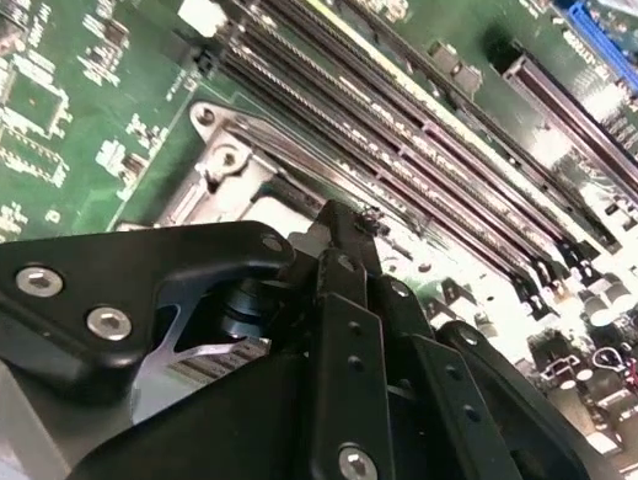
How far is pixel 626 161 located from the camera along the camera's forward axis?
147mm

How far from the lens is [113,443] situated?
59mm

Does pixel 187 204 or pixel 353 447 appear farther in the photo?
pixel 187 204

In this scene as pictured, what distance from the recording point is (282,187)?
161 millimetres

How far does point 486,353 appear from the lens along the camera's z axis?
0.115 meters

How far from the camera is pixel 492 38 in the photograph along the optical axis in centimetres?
13.7

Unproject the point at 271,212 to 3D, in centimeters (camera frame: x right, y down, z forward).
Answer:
(-1.6, -0.9, 16.2)

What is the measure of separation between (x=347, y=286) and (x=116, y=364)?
0.058 metres

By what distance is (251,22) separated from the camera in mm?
131

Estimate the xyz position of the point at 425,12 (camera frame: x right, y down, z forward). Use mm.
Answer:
(29, -61, 134)

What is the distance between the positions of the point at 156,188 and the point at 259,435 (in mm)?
118

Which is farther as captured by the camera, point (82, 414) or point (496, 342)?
point (496, 342)

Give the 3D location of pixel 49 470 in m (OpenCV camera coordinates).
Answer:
(-0.036, 0.031, 0.062)

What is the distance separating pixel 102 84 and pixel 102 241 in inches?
3.23

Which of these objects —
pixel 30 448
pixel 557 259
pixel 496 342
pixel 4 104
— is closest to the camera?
pixel 30 448

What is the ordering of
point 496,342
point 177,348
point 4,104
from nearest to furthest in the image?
1. point 177,348
2. point 4,104
3. point 496,342

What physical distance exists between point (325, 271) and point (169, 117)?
0.077 meters

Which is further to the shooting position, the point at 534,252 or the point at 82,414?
the point at 534,252

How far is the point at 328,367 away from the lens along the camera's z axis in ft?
0.256

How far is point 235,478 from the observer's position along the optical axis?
61 mm

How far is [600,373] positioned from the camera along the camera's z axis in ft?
0.683

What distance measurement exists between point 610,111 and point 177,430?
0.150m

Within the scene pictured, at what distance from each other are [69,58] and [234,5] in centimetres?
5.4
